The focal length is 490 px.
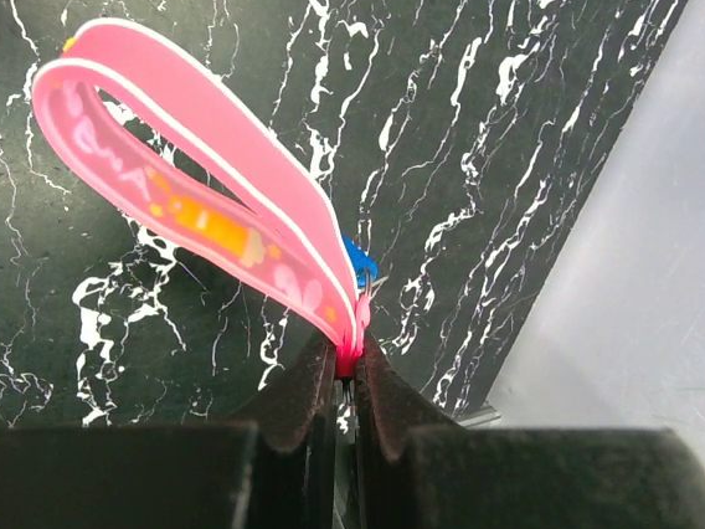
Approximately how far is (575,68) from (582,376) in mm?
392

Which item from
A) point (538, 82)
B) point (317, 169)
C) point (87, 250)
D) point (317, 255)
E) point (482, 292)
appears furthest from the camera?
point (482, 292)

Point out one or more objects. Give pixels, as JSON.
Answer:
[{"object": "keyring", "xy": [200, 206]}]

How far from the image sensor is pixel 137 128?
0.264m

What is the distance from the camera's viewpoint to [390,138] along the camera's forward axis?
1.208 ft

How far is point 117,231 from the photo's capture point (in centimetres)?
28.3

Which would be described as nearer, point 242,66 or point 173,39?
point 173,39

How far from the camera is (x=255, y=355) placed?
0.393 meters

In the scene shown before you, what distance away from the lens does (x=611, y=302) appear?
2.017ft

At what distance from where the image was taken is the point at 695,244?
0.549 meters

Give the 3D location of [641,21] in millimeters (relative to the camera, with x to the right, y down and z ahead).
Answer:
(289, -243, 484)

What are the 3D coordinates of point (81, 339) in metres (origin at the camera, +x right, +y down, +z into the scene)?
(-0.169, 0.047, 0.300)

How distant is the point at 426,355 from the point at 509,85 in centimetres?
29.2

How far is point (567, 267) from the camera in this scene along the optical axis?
64.9 centimetres

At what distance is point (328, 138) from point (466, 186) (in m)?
0.164

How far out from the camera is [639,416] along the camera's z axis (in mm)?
587

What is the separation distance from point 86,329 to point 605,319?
0.585 metres

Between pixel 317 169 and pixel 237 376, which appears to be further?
pixel 237 376
